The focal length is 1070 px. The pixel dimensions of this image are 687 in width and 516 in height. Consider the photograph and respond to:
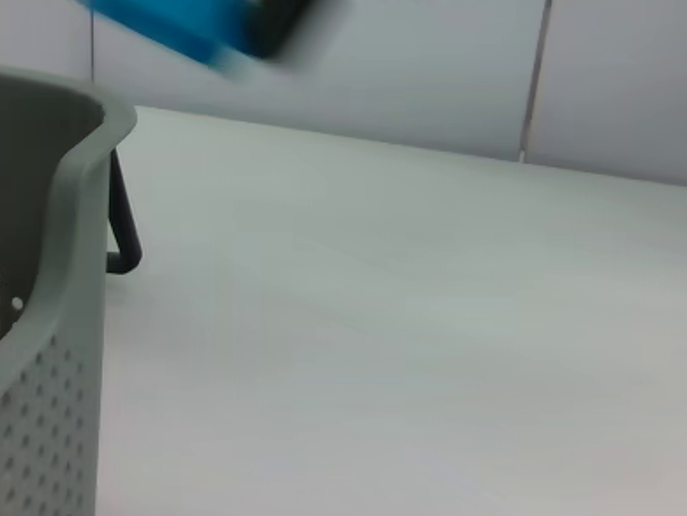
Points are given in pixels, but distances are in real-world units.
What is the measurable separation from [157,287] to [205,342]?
68 millimetres

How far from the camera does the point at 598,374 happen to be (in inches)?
23.24

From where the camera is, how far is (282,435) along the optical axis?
50.8 cm

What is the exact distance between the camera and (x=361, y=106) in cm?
91.6

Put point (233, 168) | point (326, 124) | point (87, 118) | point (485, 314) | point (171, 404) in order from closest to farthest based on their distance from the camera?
point (87, 118) → point (171, 404) → point (485, 314) → point (233, 168) → point (326, 124)

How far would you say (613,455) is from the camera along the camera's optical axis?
1.716ft

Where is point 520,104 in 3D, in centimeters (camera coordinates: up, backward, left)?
(12.6, -88.7, -14.5)

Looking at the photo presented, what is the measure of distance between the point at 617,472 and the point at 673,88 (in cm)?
43.7

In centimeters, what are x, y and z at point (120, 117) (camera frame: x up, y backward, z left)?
(4.3, -32.3, 6.8)

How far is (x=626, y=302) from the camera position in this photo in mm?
672

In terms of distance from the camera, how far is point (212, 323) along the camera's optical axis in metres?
0.598

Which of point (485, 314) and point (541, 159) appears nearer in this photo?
point (485, 314)

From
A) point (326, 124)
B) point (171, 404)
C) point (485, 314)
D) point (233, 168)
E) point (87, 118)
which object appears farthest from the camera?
point (326, 124)

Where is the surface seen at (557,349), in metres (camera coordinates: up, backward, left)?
(-0.051, -0.610, -0.119)

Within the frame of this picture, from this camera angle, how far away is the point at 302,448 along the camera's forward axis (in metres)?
0.500

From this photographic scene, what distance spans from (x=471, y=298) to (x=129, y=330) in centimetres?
20.8

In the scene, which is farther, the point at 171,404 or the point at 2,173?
the point at 171,404

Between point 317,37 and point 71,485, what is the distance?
2.037 feet

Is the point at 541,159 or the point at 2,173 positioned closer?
the point at 2,173

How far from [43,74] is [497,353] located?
0.327 meters

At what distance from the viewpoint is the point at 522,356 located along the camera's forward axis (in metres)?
0.597

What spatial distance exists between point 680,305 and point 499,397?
17.8cm

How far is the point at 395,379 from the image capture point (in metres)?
0.563
